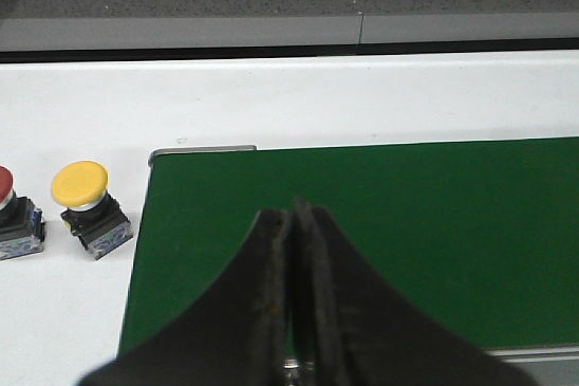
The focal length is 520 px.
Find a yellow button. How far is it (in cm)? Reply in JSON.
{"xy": [80, 183], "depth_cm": 36.0}
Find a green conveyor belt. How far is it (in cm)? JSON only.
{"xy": [486, 233], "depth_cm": 33.5}
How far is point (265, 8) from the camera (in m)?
0.518
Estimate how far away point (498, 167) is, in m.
0.370
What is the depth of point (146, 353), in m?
0.057
